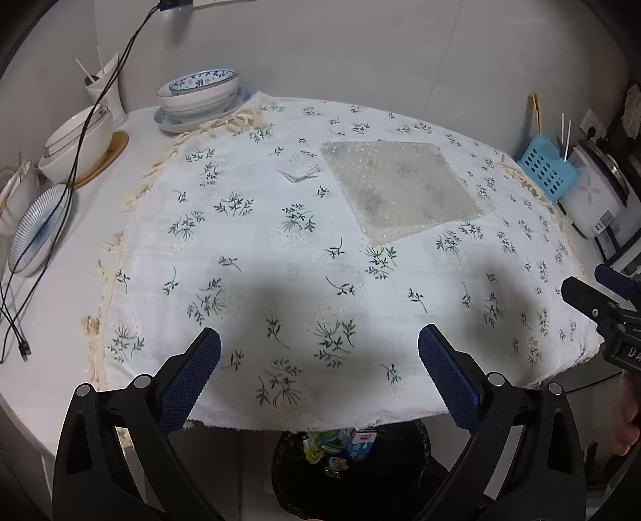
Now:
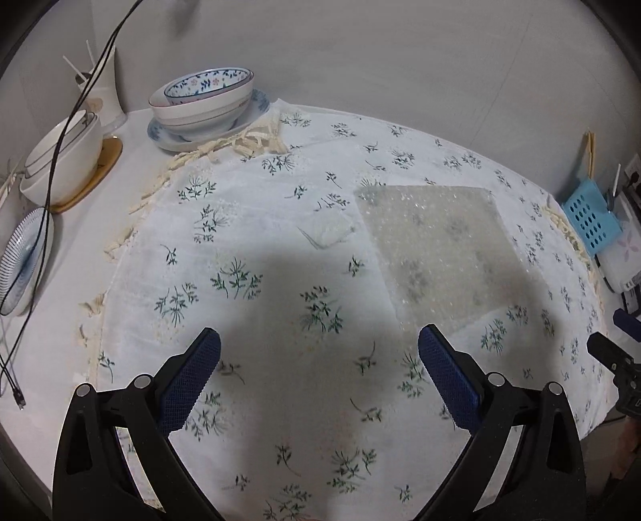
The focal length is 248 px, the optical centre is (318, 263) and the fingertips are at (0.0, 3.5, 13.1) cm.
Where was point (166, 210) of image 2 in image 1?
[176, 169]
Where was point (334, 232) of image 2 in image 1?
[305, 172]
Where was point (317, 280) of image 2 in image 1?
[294, 200]
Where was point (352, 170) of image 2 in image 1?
[318, 136]
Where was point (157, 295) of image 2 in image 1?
[171, 223]
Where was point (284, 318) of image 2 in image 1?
[270, 224]
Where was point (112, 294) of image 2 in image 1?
[133, 226]
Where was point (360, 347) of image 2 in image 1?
[330, 240]
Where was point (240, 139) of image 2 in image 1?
[231, 119]
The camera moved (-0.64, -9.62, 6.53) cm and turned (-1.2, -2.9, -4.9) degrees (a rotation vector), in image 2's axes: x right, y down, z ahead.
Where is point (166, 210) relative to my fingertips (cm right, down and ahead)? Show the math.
In image 1: (176, 169)
Lens distortion: too large to triangulate
Estimated depth: about 22.7 cm
Right of the camera: about -16.5 cm
Down from the camera: about -5.8 cm
Offset = (right, down, depth) - fingertips = (-16.5, -5.8, 22.7) - (0.0, 3.5, 13.1) = (-16.5, -9.3, 9.6) cm
Between the fingers? no
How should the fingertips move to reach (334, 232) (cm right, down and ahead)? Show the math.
In image 1: (305, 172)
Lens distortion: too large to triangulate
Estimated depth: about 24.4 cm
Right of the camera = (x - centre x) * depth / focal length = (334 - 318) * 24.4 / 248 = 1.6 cm
Down from the camera = (y - centre y) * depth / focal length = (232 - 263) * 24.4 / 248 = -3.0 cm
Offset = (right, down, depth) - fingertips = (1.6, -3.0, 24.4) - (0.0, 3.5, 13.1) = (1.6, -6.5, 11.3) cm
Between the fingers? no
